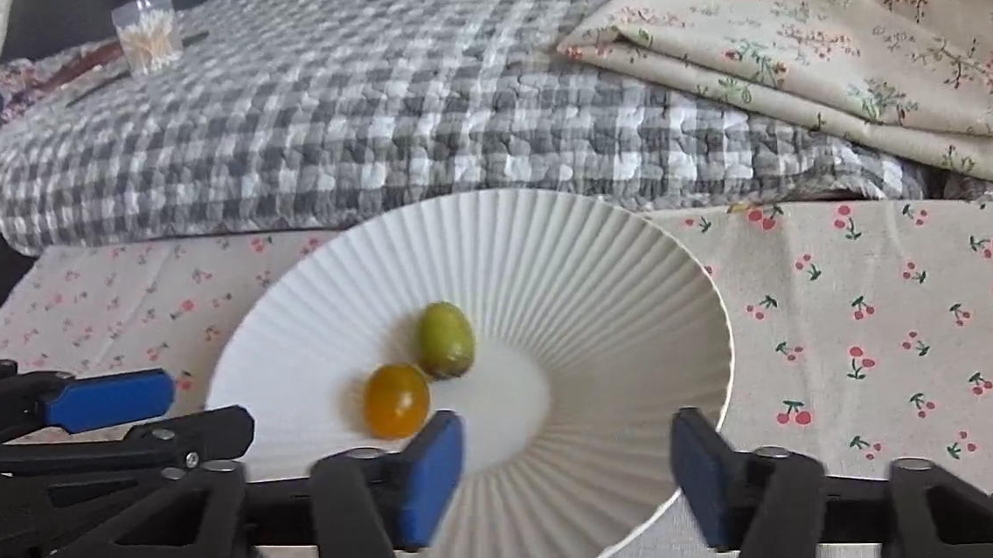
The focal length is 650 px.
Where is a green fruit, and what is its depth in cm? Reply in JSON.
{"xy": [443, 332], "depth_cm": 27.5}
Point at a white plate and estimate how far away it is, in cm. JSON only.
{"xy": [599, 324], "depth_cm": 28.0}
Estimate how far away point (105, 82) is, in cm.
61.1
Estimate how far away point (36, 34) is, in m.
0.884
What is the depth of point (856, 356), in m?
0.267
